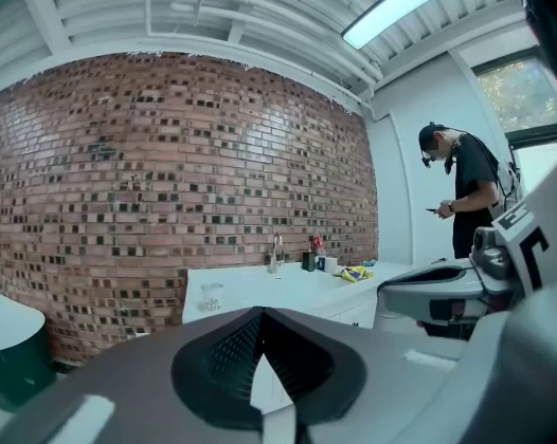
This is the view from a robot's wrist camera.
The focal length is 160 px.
Depth to point <171, 165>, please. Use centimetres.
Answer: 77.4 centimetres
Depth to point <249, 287>, please. Use centimetres.
Answer: 76.5 centimetres
Depth to point <198, 164>, please. Use centimetres.
Answer: 85.3 centimetres
